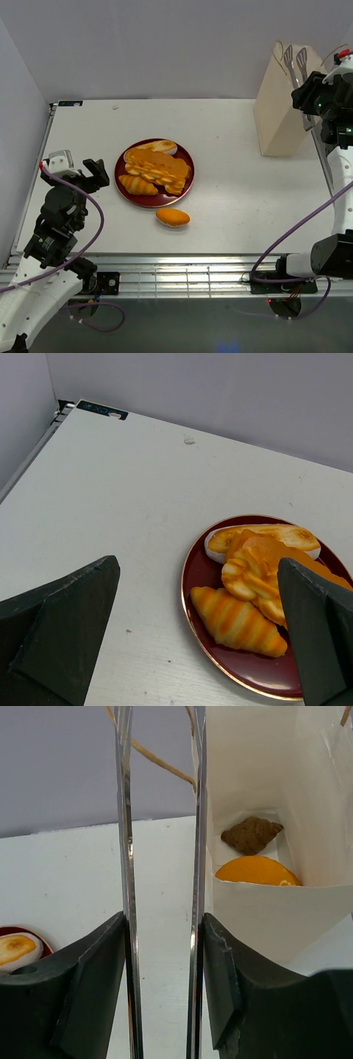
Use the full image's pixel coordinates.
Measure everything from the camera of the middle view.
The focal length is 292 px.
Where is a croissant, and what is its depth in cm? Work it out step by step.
Location: (236, 621)
Endpoints: (191, 599), (285, 652)
Apparent span = √((285 − 191)² + (652 − 599)²) = 108 px
Actual span ≈ 14.8 cm
Depth = focal length × actual span ÷ apparent span = 292 × 14.8 ÷ 108 = 40.0 cm
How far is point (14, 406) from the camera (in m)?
0.52
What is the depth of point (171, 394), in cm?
64.1
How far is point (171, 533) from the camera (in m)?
0.50
